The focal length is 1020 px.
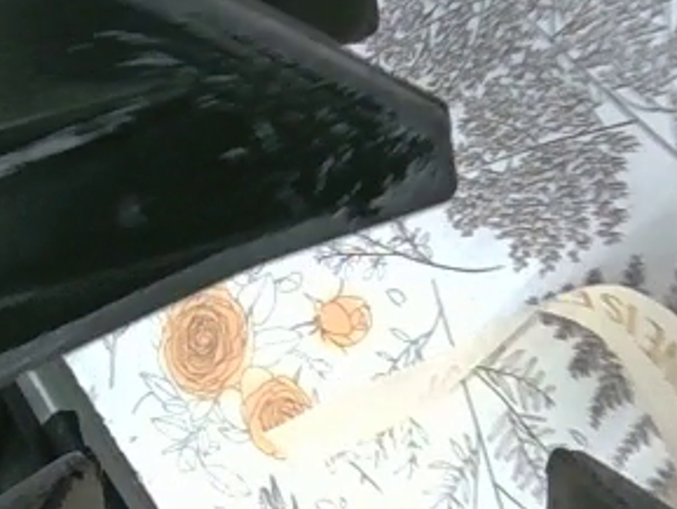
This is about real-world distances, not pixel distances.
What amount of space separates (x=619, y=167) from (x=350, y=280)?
9.0 centimetres

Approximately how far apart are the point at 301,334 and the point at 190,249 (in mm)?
205

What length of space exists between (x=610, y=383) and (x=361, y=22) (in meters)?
0.13

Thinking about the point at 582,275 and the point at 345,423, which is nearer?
the point at 582,275

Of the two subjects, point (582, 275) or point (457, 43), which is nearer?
point (582, 275)

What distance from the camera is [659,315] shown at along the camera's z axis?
261 mm

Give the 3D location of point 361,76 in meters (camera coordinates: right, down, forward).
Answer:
(0.003, -0.021, 0.123)

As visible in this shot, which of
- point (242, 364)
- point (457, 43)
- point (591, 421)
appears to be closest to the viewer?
point (591, 421)

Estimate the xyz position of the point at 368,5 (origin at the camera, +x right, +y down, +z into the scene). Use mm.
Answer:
(6, -47, 198)

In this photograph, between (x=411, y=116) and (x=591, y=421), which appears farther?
(x=591, y=421)

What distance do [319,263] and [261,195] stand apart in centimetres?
20.5

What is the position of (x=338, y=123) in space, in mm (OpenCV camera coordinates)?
(0, -16, 125)

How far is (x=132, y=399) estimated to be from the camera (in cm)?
36.8

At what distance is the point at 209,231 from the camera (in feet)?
0.42

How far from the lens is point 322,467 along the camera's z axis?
32.1cm

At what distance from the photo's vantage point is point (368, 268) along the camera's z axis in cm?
32.2

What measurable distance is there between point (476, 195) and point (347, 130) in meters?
0.18

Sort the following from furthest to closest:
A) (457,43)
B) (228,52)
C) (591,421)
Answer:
(457,43), (591,421), (228,52)

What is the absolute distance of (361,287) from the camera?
1.058 ft

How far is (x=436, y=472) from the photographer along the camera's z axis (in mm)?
300

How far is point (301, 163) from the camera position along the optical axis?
127 mm

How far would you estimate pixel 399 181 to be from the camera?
0.13 meters

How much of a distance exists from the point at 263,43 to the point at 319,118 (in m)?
0.01
